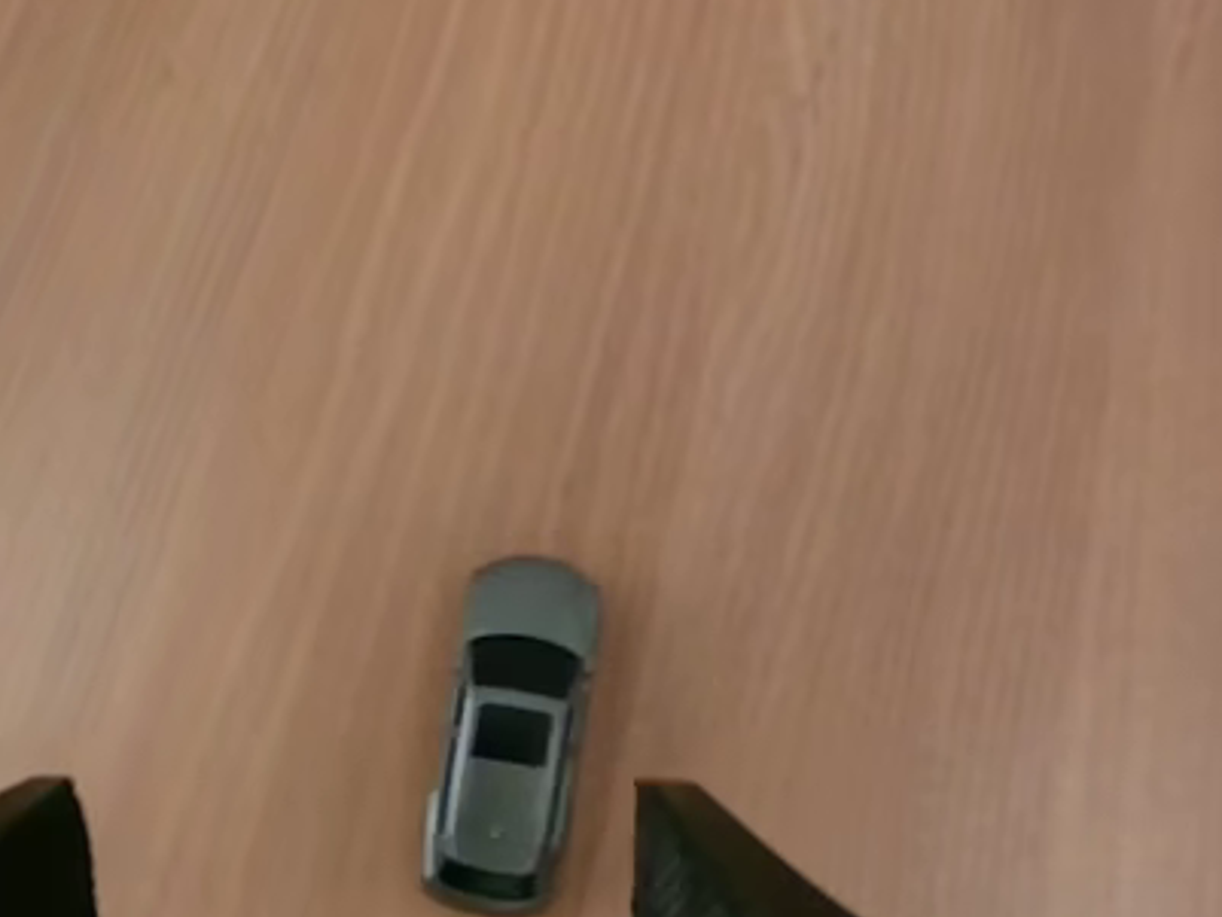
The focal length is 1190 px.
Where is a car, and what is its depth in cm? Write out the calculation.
Pixel: (531, 613)
Opposite edges: (480, 908), (545, 561)
Apparent size = √((545 - 480)² + (908 - 561)²) = 353 px
Real size ≈ 6.6 cm
Distance = focal length · real size / apparent size = 1190 · 6.6 / 353 = 22.2 cm
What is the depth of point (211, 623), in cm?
24.6
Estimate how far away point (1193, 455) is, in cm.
24.3
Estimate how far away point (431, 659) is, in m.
0.242
